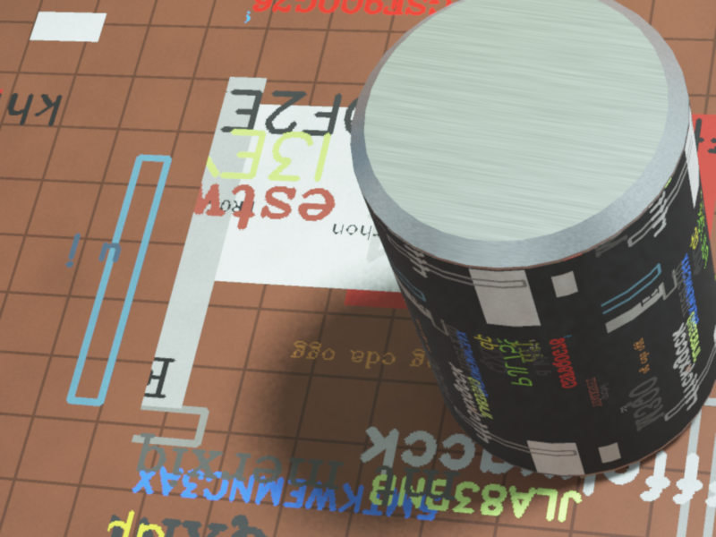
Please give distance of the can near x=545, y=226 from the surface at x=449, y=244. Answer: Around 0.021 m.
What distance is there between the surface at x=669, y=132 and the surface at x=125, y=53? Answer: About 0.234 m.
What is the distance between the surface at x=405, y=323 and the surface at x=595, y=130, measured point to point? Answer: Just about 0.129 m.
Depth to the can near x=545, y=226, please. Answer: Maybe 0.433 m.
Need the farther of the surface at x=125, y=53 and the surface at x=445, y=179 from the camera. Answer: I think the surface at x=125, y=53.
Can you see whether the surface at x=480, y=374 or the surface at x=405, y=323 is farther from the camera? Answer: The surface at x=405, y=323 is further.
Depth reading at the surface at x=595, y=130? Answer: It's roughly 0.443 m from the lens.
